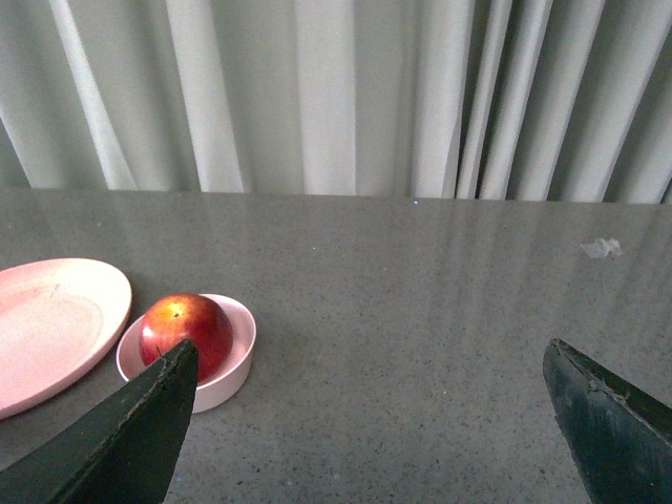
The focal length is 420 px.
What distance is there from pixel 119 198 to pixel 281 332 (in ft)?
1.501

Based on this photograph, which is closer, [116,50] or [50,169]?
[116,50]

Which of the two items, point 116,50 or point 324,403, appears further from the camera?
point 116,50

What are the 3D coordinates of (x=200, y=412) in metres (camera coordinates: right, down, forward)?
(-0.116, 0.132, 0.355)

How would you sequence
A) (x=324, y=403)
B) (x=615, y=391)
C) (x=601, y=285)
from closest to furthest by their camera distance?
(x=615, y=391) → (x=324, y=403) → (x=601, y=285)

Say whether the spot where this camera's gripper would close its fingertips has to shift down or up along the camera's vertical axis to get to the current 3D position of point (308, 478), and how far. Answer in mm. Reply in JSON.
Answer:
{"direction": "down", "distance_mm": 142}

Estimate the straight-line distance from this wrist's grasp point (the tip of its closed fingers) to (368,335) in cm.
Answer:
34.0

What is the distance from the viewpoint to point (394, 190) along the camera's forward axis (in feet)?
2.398

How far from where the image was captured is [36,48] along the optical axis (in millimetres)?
653

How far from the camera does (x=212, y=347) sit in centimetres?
34.9

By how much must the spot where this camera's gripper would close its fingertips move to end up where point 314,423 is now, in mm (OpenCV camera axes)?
(-26, 117, 247)

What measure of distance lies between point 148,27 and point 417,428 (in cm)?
65.6

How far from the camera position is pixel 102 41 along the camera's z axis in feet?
1.979

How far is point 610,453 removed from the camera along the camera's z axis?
7.8 centimetres

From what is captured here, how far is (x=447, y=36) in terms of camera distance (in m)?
0.556

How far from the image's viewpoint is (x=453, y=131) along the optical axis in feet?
2.059

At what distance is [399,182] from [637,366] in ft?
1.438

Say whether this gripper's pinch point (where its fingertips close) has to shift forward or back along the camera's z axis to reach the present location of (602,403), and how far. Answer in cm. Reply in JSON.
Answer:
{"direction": "back", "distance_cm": 2.0}

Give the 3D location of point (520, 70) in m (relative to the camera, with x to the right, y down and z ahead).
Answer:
(0.252, -0.255, 0.568)

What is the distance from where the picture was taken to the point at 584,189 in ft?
2.233

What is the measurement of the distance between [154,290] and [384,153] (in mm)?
407

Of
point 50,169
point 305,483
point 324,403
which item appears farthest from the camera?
point 50,169

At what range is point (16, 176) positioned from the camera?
2.514 feet

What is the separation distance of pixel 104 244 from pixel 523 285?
22.24 inches

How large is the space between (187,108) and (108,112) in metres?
0.130

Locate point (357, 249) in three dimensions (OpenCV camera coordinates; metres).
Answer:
(0.029, -0.011, 0.576)

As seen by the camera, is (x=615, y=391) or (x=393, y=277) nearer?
(x=615, y=391)
